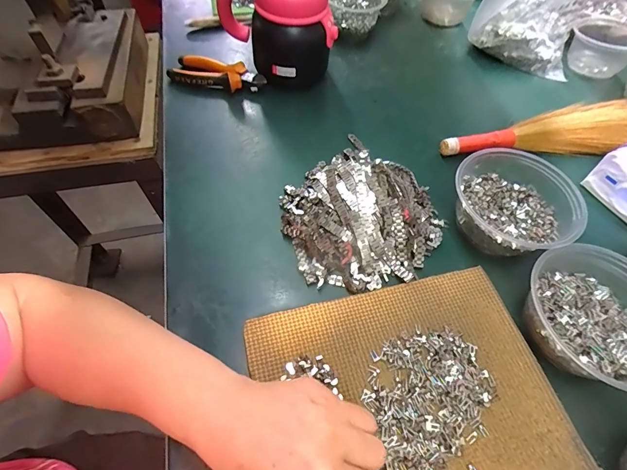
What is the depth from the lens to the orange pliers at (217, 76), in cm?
55.1
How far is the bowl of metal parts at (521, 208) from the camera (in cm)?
40.5
